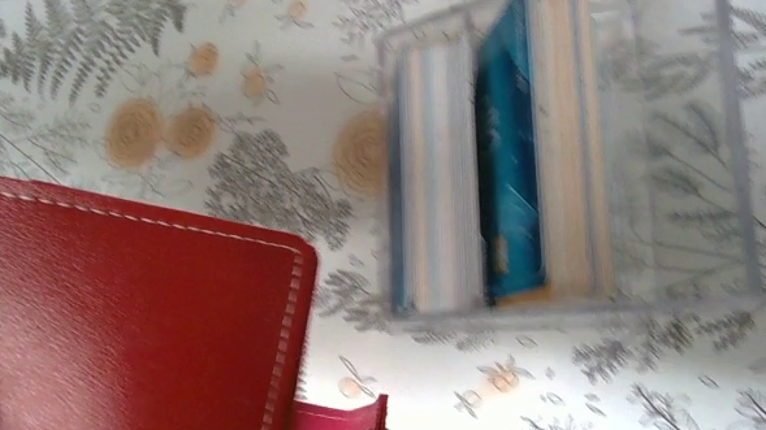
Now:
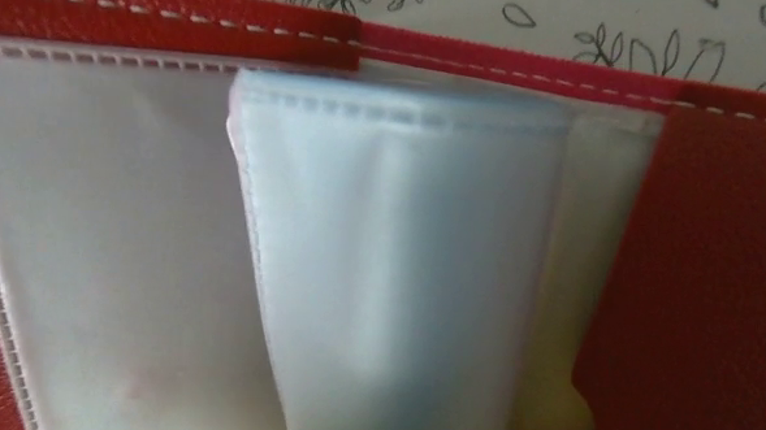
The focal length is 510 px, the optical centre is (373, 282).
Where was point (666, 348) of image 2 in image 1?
out of view
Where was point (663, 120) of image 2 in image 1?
out of view
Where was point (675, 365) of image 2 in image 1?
out of view
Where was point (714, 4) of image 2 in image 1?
out of view
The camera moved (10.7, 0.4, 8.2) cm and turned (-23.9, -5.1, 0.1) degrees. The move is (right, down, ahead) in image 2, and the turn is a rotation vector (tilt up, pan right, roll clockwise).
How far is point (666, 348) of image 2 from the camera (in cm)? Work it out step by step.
Same point in image 1: out of view, so can't triangulate
Depth by eye ~ 7.7 cm
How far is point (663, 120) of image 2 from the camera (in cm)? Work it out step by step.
Same point in image 1: out of view, so can't triangulate
Depth by eye ~ 6.9 cm
